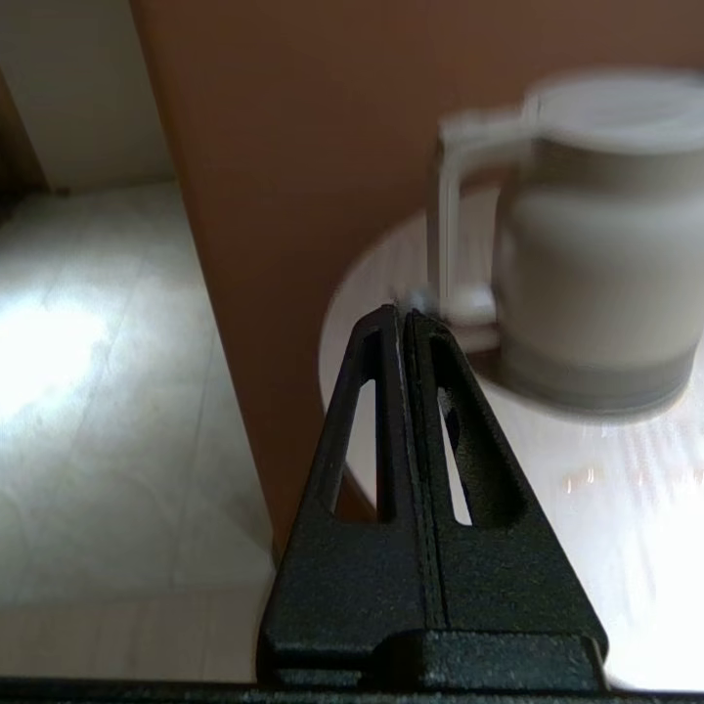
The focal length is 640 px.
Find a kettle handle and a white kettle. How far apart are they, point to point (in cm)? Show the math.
Kettle handle: pixel (484, 138), depth ≈ 34.8 cm
White kettle: pixel (619, 138), depth ≈ 32.2 cm
Difference across the image ≈ 6.3 cm
Depth difference = 34.8 − 32.2 = 2.6 cm
Straight-line distance = √(difference across the image² + depth difference²) = √(6.3² + 2.6²) = 6.8 cm
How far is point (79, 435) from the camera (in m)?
1.210
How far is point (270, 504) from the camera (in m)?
1.003
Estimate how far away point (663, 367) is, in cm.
38.9
